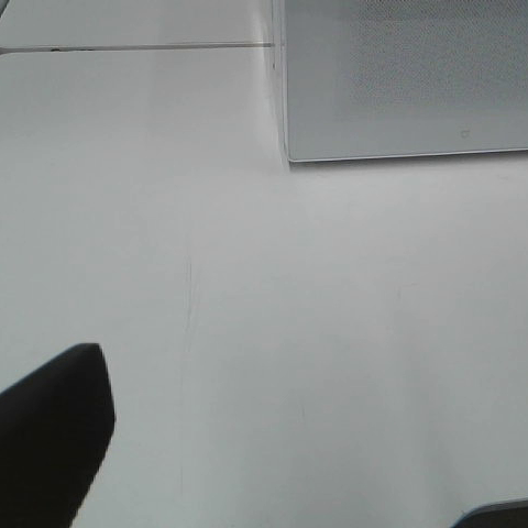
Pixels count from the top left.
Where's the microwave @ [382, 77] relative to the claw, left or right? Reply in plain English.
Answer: In this image, the microwave @ [382, 77] sits on the gripper's right.
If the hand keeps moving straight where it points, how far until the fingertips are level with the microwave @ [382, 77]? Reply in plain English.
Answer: To be level with the microwave @ [382, 77], the gripper must still advance 38.9 cm.
